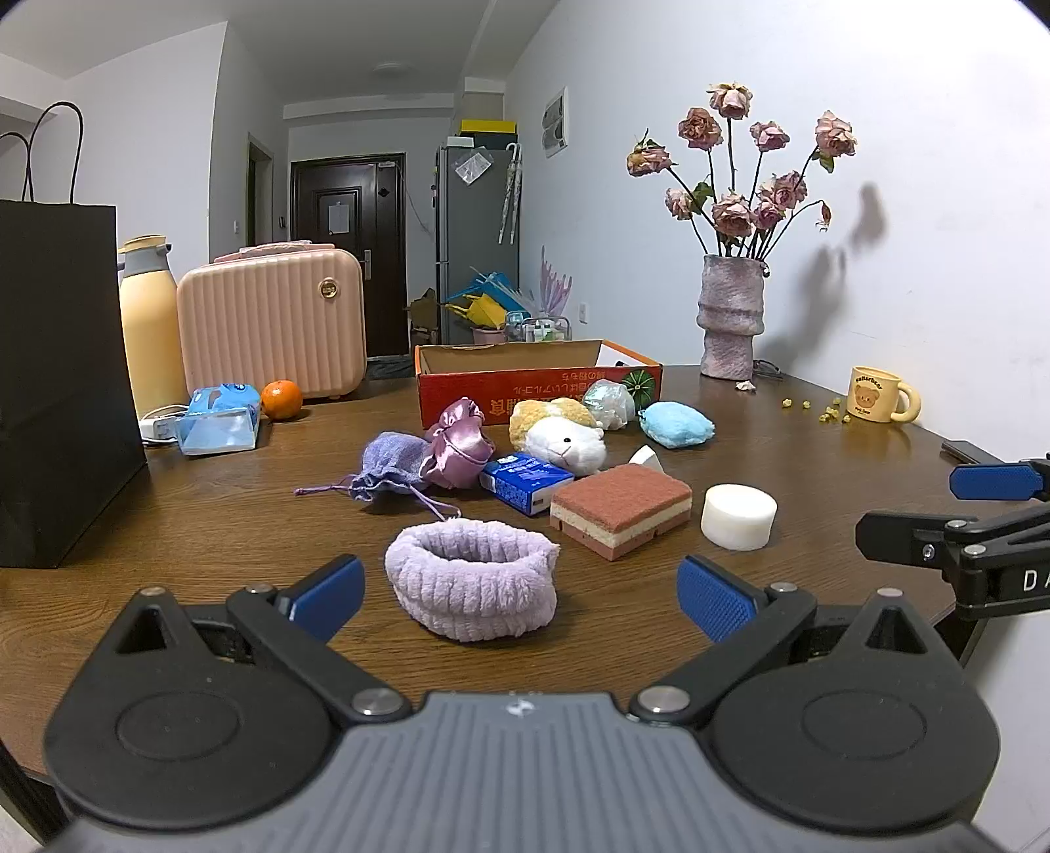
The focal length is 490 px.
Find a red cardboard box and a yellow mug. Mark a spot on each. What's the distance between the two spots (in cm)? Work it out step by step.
Red cardboard box: at (497, 374), depth ~ 59.5 cm
Yellow mug: at (873, 395), depth ~ 64.6 cm
Difference across the image ~ 59.8 cm
Depth difference = 64.6 - 59.5 = 5.1 cm
Total distance = sqrt(difference across the image**2 + depth difference**2) = sqrt(59.8**2 + 5.1**2) = 60.0 cm
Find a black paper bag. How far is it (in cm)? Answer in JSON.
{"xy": [100, 454], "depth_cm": 37.4}
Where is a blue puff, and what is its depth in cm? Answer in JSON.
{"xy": [676, 424], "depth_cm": 53.7}
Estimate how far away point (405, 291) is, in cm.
475.3
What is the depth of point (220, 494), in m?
0.422
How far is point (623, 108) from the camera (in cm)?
154.0
